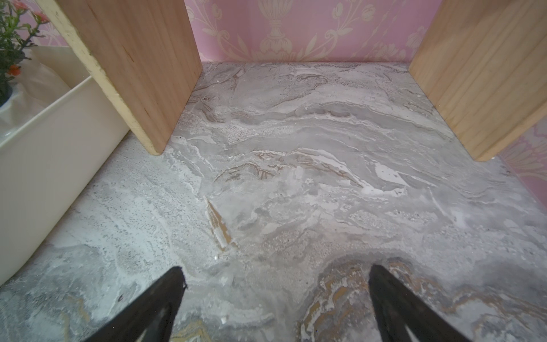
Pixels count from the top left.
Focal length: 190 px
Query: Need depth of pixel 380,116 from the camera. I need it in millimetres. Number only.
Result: 272
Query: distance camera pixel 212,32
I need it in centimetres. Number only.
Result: 36.4
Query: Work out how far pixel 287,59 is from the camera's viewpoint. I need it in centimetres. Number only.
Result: 39.7
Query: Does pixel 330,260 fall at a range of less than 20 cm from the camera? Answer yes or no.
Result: yes
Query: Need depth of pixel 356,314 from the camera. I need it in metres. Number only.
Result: 0.141
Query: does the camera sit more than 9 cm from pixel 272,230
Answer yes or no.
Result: yes
